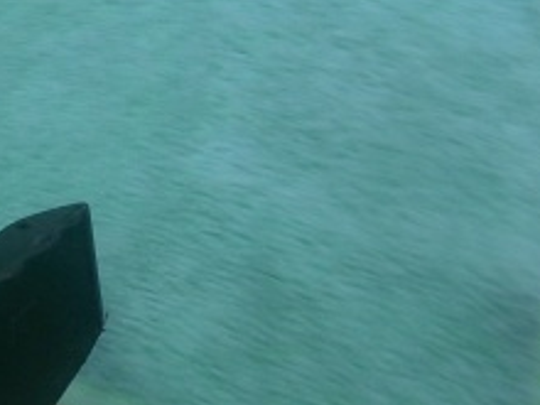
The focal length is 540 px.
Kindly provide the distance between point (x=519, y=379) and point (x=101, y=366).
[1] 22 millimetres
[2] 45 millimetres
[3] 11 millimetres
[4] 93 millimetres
4
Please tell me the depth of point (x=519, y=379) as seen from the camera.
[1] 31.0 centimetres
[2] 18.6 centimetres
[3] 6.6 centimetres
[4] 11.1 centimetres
4
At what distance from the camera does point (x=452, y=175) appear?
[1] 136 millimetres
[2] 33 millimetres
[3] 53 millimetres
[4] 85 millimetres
1
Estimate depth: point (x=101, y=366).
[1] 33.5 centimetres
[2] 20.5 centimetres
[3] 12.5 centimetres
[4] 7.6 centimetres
3
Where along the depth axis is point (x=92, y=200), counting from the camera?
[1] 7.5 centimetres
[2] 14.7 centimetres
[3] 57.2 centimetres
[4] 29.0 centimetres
2
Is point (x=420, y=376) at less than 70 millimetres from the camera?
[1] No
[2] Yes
1
